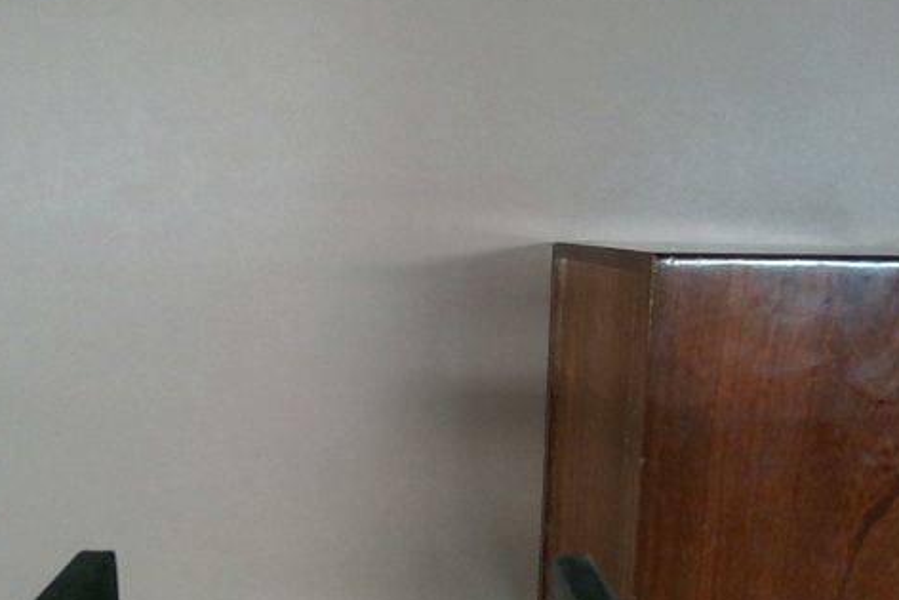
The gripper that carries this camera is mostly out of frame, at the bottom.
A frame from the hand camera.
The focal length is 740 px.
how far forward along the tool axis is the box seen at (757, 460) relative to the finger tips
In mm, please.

239

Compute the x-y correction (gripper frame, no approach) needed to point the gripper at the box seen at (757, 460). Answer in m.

right: 0.218 and down: 0.039

